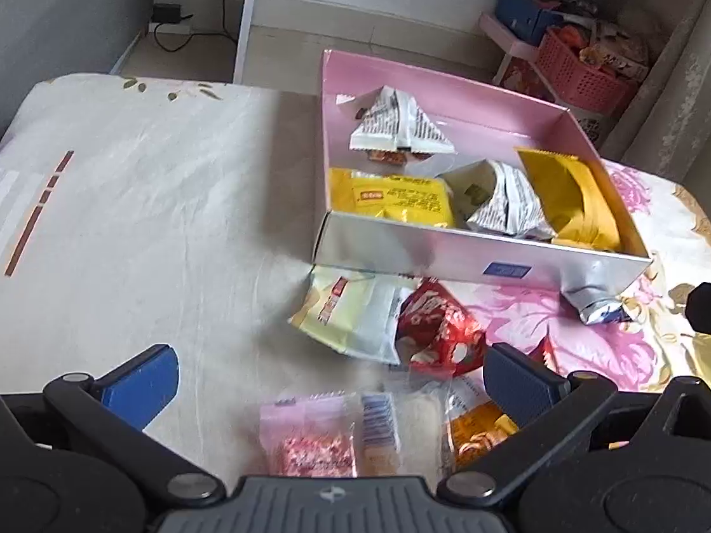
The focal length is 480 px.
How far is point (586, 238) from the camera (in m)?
0.319
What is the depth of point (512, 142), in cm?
43.1
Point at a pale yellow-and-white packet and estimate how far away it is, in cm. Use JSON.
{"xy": [347, 314], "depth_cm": 24.5}
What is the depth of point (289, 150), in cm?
35.0
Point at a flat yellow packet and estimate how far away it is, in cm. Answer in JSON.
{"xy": [389, 197], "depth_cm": 30.2}
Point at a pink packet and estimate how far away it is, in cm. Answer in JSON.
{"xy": [311, 441], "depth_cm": 19.6}
